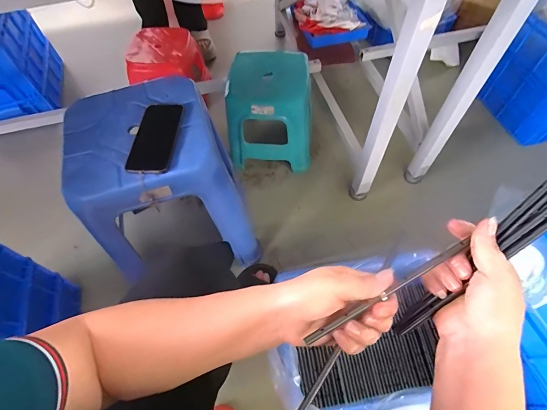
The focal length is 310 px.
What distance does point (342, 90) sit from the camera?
1228 mm

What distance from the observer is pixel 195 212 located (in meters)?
1.021

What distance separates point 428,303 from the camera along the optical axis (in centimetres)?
32.3

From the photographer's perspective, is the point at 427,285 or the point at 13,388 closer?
the point at 13,388

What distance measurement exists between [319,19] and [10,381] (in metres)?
1.243

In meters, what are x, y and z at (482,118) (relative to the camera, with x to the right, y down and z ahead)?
(0.670, -0.278, 0.986)

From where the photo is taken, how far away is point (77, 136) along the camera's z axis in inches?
23.85

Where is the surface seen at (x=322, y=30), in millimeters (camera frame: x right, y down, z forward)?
(174, -628, 1107)

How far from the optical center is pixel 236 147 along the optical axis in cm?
99.6

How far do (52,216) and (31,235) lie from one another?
94 mm

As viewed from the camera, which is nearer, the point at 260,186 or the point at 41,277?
the point at 41,277

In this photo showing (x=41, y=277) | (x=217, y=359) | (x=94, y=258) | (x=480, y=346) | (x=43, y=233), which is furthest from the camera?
(x=43, y=233)

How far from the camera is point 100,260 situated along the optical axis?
38.84 inches

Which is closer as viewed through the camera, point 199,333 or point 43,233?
point 199,333

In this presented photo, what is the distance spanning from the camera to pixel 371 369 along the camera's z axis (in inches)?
27.07

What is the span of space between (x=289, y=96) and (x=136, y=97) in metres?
0.410

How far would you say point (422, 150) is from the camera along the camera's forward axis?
0.908 metres

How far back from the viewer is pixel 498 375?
254 millimetres

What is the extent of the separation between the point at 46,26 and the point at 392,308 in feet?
7.149

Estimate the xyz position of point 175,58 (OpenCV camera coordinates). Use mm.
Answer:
(-336, -500, 1053)

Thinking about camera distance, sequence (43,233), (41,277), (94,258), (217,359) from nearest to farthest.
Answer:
(217,359)
(41,277)
(94,258)
(43,233)

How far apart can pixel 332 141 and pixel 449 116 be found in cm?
37.6

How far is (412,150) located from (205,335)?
0.897 metres
